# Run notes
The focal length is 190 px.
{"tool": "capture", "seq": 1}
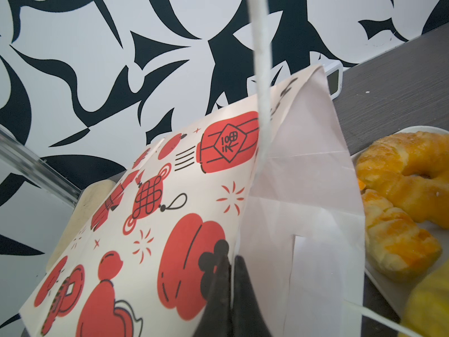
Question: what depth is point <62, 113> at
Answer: About 419 millimeters.

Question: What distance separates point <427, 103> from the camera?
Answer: Depth: 321 millimeters.

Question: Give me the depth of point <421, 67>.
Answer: The camera is 385 millimeters from point <421, 67>.

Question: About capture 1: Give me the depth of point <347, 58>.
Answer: Approximately 481 millimeters.

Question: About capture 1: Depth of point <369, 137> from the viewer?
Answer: The camera is 317 millimeters from point <369, 137>.

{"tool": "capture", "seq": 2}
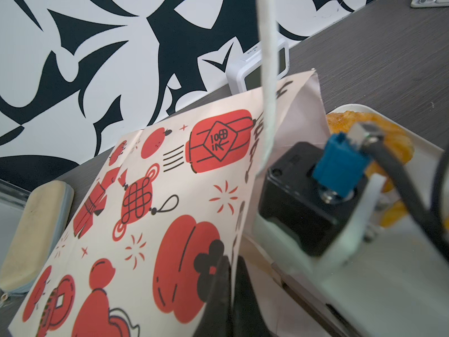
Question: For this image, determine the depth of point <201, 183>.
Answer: Roughly 140 millimeters from the viewpoint.

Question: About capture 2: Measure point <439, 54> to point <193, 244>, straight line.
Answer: Around 523 millimeters.

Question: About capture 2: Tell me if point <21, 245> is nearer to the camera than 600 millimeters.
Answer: yes

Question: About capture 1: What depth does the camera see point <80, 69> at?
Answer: 378 millimeters, roughly.

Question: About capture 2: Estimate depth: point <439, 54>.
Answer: Around 327 millimeters.

